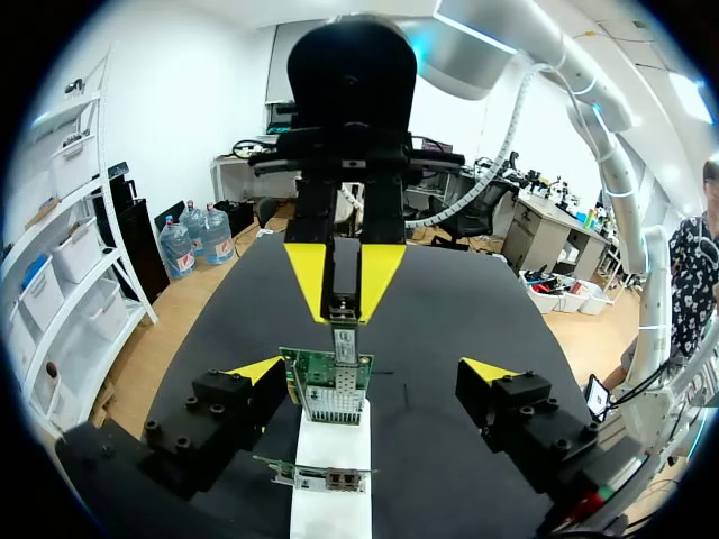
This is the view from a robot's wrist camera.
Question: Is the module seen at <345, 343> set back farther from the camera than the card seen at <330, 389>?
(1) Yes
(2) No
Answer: (2)

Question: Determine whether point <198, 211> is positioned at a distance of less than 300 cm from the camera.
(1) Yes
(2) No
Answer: (1)

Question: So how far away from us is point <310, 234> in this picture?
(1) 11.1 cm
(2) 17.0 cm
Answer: (1)

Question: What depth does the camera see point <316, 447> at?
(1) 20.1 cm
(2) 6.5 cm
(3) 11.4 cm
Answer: (1)

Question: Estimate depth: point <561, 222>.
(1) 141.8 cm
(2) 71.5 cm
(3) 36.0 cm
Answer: (1)

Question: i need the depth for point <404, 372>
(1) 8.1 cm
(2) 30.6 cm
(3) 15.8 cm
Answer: (2)

